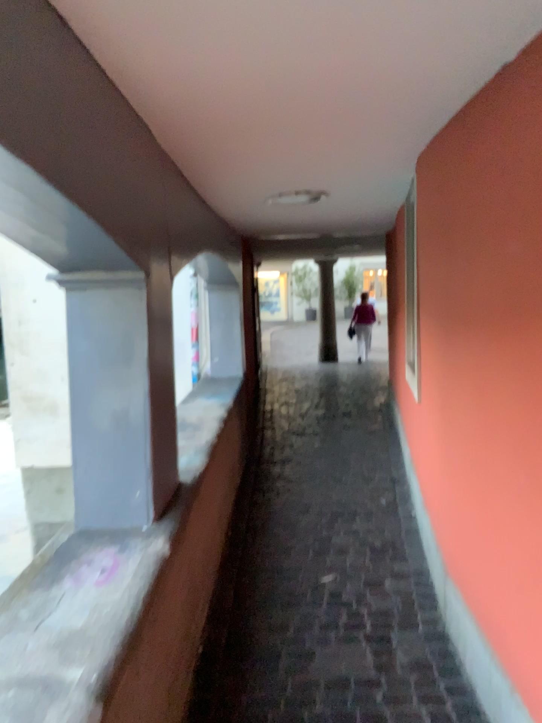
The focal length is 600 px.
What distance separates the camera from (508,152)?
1.59 meters

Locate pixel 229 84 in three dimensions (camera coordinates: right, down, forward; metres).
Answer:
(-0.11, -0.74, 1.68)

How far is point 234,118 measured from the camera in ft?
6.57

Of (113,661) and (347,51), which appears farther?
(347,51)

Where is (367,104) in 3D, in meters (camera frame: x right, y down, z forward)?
(0.31, -0.79, 1.93)

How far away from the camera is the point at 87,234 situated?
66.4 inches

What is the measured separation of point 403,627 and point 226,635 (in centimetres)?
71

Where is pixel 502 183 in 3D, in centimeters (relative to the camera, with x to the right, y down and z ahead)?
(63, -46, 164)

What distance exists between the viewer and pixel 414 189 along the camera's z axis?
9.51 ft

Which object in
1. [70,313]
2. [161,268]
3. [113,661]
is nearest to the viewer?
[113,661]

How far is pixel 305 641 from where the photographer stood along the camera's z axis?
234 cm

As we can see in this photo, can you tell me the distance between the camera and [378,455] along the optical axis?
4.90 meters

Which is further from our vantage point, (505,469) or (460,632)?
(460,632)

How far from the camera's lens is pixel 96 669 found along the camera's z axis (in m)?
1.29

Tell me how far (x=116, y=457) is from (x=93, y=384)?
0.88ft

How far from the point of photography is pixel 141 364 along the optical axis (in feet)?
6.83

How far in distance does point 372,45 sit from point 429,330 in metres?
1.29

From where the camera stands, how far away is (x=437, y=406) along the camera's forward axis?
101 inches

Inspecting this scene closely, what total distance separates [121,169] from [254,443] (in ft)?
11.3

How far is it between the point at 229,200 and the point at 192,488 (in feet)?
6.14

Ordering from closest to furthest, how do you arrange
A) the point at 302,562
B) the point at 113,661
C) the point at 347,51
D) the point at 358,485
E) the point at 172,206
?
1. the point at 113,661
2. the point at 347,51
3. the point at 172,206
4. the point at 302,562
5. the point at 358,485

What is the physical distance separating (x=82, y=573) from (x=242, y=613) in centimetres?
104
